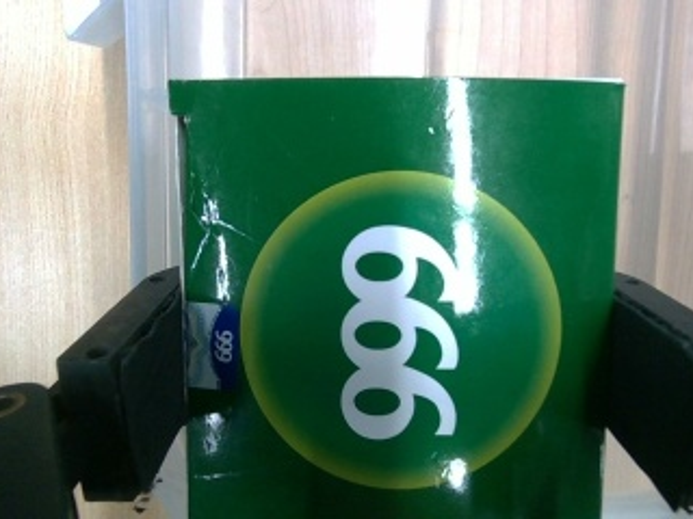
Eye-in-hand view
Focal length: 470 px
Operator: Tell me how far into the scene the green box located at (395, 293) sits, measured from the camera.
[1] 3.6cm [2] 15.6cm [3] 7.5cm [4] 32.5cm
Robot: [3] 7.5cm
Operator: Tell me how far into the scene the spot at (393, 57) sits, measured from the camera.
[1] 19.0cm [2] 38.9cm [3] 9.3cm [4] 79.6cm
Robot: [1] 19.0cm
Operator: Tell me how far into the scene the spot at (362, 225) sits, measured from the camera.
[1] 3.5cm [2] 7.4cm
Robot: [2] 7.4cm
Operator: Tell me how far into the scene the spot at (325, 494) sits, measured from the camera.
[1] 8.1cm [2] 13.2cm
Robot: [1] 8.1cm
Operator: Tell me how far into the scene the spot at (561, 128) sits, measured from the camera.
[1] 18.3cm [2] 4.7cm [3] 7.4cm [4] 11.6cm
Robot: [3] 7.4cm
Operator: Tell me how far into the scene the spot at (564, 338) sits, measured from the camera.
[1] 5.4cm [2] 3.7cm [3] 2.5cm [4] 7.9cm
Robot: [4] 7.9cm
